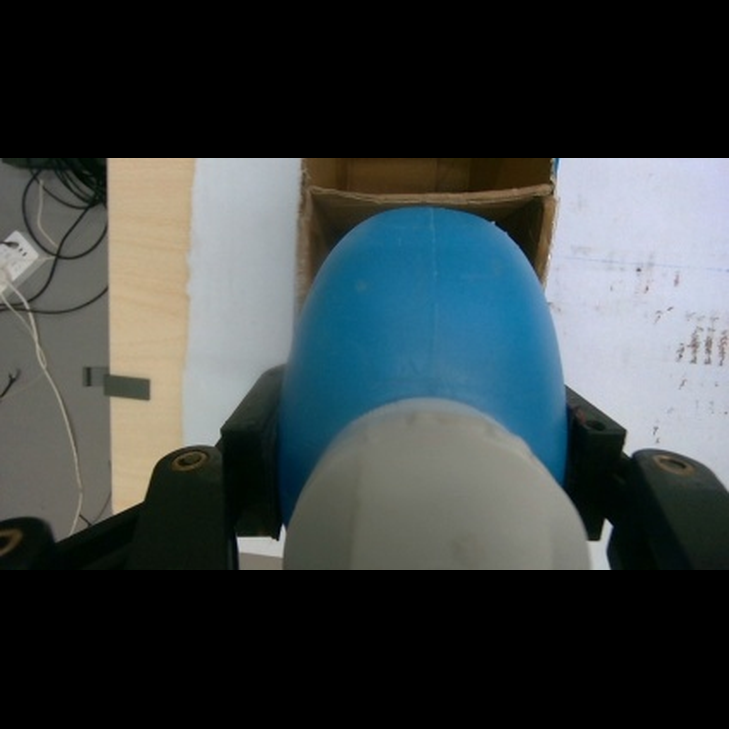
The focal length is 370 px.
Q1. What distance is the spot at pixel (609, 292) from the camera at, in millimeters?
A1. 304 mm

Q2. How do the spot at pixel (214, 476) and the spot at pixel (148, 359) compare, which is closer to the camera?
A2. the spot at pixel (214, 476)

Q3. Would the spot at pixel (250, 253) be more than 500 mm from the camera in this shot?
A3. nope

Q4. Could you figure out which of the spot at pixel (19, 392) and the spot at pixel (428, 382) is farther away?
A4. the spot at pixel (19, 392)

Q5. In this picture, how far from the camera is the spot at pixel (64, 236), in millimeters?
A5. 980 mm

